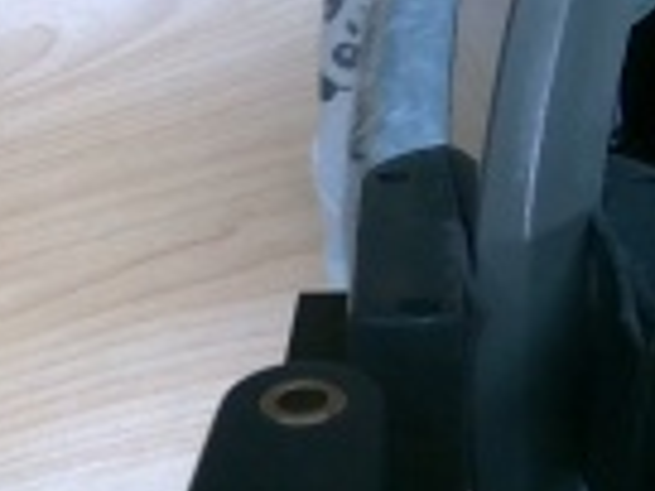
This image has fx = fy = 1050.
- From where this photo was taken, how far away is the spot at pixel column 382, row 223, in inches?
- 3.7 in
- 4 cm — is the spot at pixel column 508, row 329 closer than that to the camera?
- no
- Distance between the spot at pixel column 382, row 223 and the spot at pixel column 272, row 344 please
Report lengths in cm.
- 33.5 cm
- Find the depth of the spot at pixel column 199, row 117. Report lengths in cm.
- 42.0 cm
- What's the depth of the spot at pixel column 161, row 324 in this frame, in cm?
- 42.4 cm
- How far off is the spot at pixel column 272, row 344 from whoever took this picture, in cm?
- 42.4 cm
